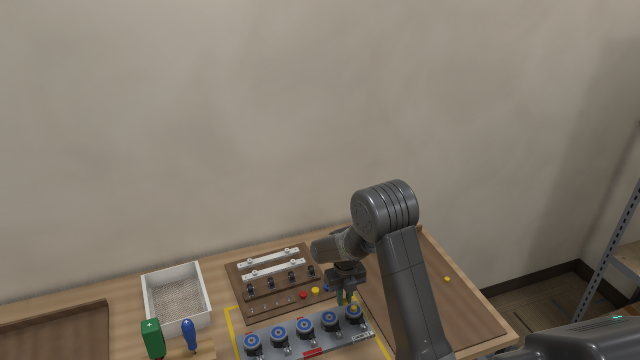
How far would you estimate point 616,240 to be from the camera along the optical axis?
1.89 meters

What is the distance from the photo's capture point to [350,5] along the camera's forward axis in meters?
1.35

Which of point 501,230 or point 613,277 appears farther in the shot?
point 613,277

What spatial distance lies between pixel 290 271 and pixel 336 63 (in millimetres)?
682

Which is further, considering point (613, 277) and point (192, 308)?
point (613, 277)

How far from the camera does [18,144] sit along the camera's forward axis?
48.13 inches

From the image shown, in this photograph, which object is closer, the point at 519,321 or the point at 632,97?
the point at 632,97

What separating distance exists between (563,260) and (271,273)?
72.77 inches

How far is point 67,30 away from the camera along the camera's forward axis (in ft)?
3.69

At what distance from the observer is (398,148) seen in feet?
5.59

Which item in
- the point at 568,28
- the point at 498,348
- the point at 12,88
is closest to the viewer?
the point at 12,88

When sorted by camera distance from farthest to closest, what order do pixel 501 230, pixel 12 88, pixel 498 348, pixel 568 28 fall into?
1. pixel 501 230
2. pixel 568 28
3. pixel 498 348
4. pixel 12 88

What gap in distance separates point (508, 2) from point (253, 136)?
0.96 m

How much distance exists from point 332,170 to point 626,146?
1544 millimetres

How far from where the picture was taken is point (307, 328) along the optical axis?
132.0cm

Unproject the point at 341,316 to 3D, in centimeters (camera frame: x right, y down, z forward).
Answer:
(6.6, 41.7, 140.4)

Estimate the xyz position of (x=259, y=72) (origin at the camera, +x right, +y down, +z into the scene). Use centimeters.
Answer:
(-17.8, -31.7, 135.5)

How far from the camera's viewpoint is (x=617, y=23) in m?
1.76

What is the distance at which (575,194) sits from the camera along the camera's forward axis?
2.28 meters

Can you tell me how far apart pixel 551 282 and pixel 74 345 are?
7.848 feet

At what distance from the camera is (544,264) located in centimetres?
253.0

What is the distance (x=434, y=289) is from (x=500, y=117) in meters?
0.75

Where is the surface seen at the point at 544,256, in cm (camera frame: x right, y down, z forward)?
(121.3, 41.3, 248.5)
